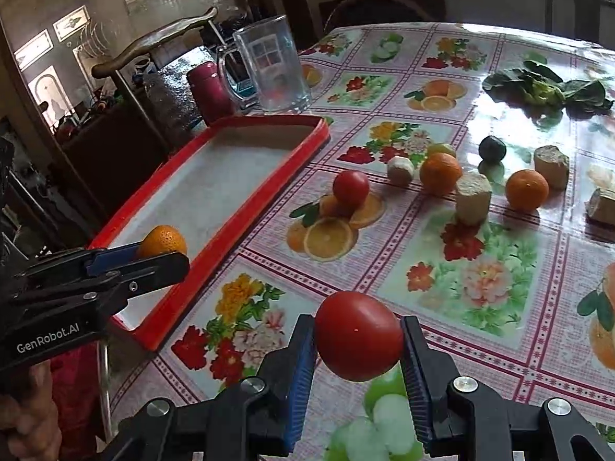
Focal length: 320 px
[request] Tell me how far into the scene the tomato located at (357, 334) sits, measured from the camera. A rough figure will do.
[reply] In this image, the depth of the tomato located at (357, 334) is roughly 10cm.
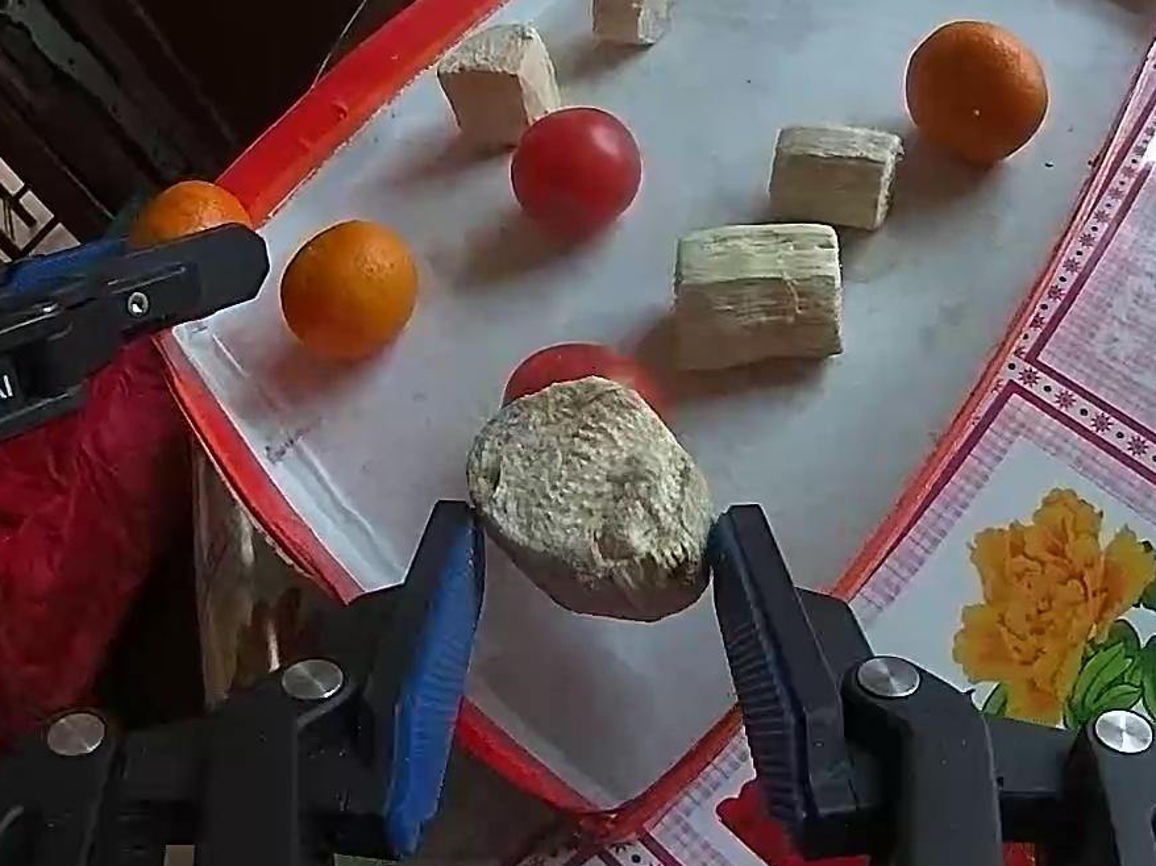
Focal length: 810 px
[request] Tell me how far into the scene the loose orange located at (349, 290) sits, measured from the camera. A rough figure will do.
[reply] In this image, the depth of the loose orange located at (349, 290) is roughly 19cm.
